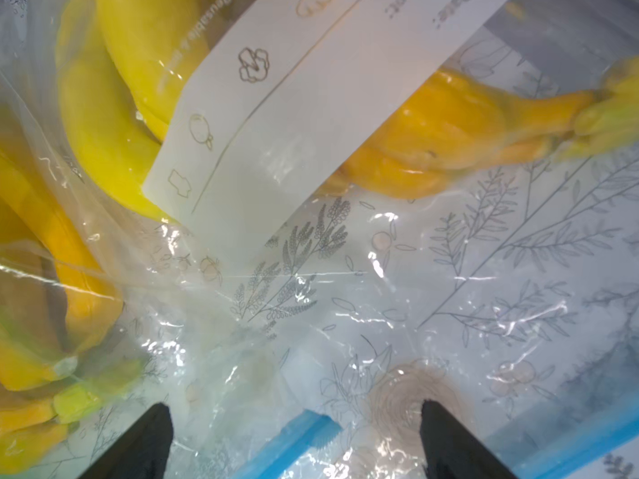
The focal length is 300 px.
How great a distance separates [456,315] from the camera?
0.145 metres

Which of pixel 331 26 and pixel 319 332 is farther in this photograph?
pixel 319 332

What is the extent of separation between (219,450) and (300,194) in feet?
0.480

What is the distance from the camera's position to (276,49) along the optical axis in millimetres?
101

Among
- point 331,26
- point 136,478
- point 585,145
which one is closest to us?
point 136,478

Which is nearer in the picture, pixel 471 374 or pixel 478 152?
pixel 478 152

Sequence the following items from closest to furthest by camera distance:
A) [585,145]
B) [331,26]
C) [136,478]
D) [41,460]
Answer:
[136,478] < [331,26] < [585,145] < [41,460]

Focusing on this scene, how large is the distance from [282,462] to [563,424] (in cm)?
12.6

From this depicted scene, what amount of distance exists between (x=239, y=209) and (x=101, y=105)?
3.27 inches

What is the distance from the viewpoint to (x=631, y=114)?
115mm

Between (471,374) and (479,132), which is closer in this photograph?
(479,132)

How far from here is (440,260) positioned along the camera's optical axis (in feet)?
0.489

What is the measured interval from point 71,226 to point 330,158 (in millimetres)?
153

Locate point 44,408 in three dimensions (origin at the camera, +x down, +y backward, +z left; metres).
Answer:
(0.090, -0.156, 0.157)

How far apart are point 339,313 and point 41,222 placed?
163mm

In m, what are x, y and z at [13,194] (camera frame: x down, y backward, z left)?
(-0.022, -0.142, 0.159)

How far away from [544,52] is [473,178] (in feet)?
0.199

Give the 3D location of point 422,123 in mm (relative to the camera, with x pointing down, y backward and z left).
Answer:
(-36, -105, -33)

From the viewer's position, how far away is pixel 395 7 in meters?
0.101

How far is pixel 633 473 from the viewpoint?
0.126 meters

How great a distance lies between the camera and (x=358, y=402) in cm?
15.0

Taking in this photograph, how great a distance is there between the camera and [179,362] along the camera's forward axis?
0.173m

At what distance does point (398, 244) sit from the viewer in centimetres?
15.4
